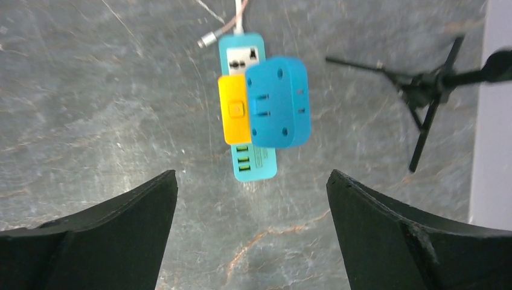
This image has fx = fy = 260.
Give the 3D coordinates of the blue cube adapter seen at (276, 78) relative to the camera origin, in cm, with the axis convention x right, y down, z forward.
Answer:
(1.5, -4.7, 18.2)
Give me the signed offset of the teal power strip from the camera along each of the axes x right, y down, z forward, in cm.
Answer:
(0.0, 1.5, 28.9)
